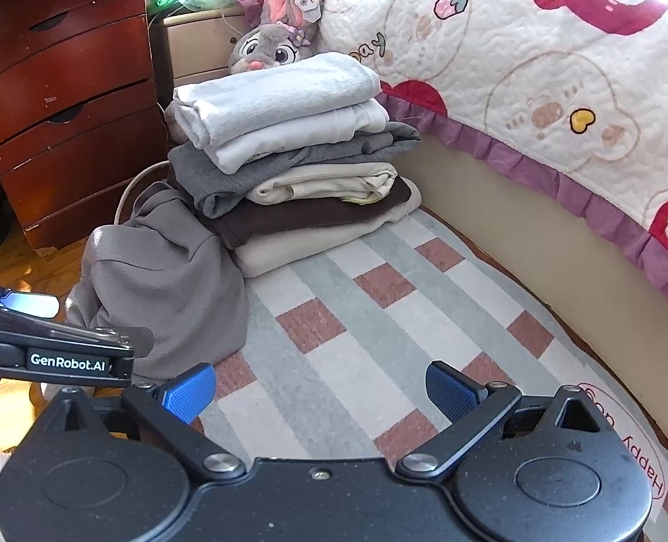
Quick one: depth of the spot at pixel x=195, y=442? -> 58 millimeters.
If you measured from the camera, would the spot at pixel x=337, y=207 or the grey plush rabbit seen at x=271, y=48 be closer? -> The spot at pixel x=337, y=207.
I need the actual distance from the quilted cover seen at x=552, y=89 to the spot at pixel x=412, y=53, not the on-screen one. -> 268 millimeters.
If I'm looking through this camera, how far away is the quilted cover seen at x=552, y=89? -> 332 millimeters.
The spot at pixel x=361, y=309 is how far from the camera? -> 459 millimeters.
